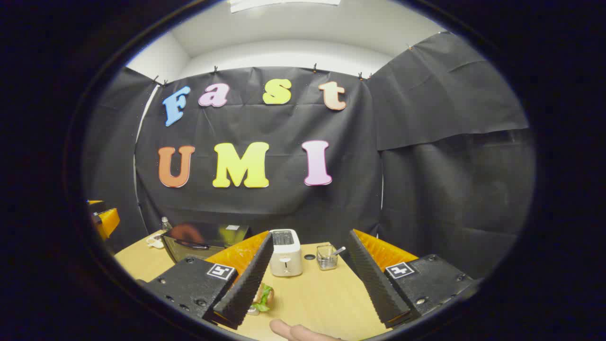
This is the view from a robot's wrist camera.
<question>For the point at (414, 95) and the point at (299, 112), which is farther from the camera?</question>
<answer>point at (299, 112)</answer>
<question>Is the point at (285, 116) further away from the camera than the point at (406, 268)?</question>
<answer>Yes.</answer>
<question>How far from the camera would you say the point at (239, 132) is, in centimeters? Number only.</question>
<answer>86.6</answer>
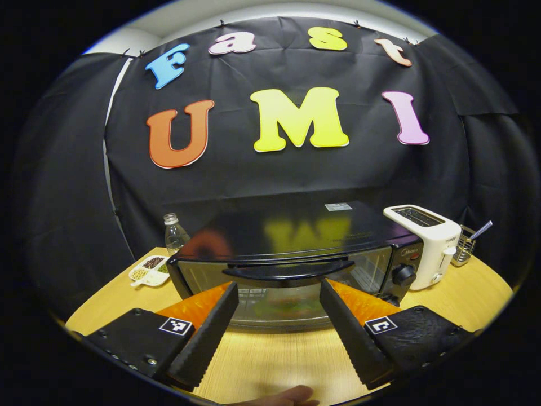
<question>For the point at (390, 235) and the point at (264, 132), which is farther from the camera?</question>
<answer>point at (264, 132)</answer>
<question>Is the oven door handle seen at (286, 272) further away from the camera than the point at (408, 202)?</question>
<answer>No.</answer>
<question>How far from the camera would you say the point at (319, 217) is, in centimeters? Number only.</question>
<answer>29.7</answer>
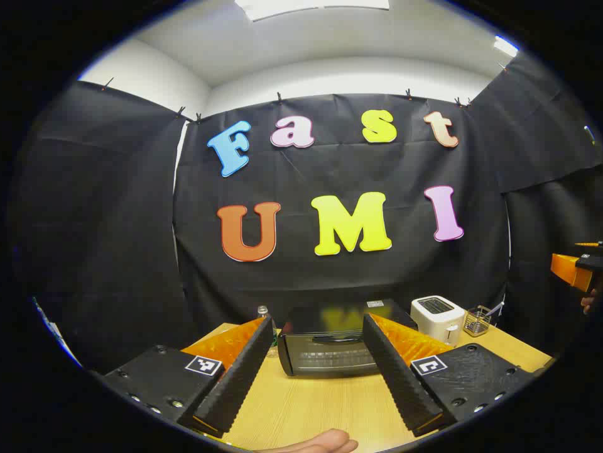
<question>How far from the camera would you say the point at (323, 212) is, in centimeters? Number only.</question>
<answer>90.1</answer>
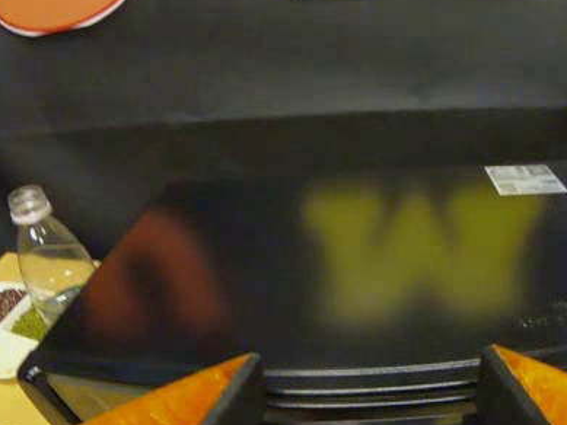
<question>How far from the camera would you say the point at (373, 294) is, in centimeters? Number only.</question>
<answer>19.6</answer>
